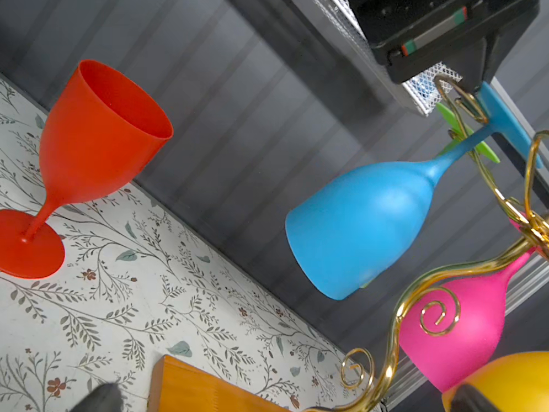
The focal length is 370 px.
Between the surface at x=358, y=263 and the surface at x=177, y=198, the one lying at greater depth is the surface at x=177, y=198.
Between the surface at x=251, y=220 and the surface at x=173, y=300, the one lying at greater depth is the surface at x=251, y=220.
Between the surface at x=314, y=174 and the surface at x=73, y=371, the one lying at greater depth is the surface at x=314, y=174.
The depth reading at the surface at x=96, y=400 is 88 millimetres.
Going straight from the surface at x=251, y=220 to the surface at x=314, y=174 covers 128 millimetres.
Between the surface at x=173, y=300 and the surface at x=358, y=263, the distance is 261 millimetres.
